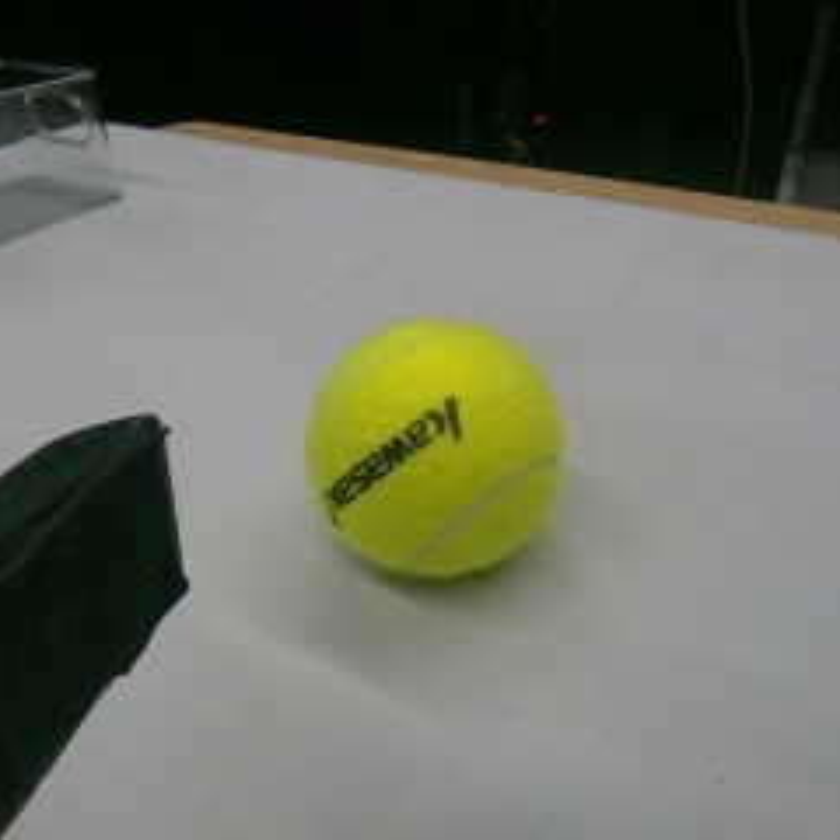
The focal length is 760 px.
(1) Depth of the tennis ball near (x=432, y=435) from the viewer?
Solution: It's roughly 16.7 centimetres from the lens.
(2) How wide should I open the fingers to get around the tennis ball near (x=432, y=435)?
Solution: Probably around 6.1 centimetres.
